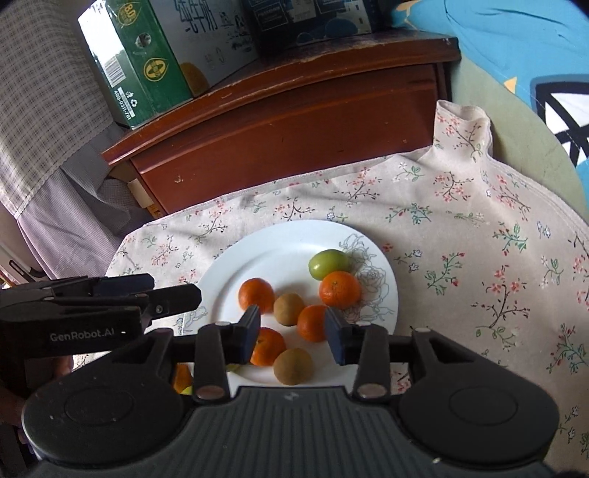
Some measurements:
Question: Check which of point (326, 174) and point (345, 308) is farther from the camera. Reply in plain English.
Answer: Point (326, 174), I'd say.

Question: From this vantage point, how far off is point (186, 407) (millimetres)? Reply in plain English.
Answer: The depth is 50 mm.

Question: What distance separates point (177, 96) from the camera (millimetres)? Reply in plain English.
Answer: Estimated at 269 mm.

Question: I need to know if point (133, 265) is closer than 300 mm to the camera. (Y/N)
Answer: N

